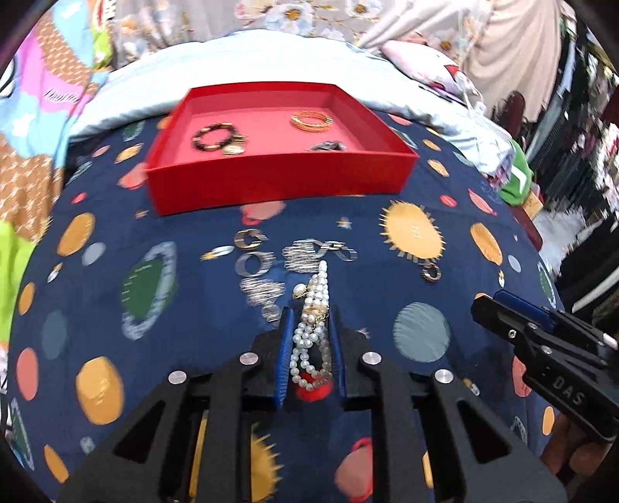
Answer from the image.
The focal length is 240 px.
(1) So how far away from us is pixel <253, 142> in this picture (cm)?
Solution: 26 centimeters, roughly.
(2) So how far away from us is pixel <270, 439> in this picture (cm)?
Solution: 10 centimeters, roughly.
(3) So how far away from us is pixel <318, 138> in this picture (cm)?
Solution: 29 centimeters, roughly.
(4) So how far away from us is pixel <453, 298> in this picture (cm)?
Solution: 17 centimeters, roughly.
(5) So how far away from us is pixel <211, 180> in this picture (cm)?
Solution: 16 centimeters, roughly.
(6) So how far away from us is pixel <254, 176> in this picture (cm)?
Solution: 17 centimeters, roughly.
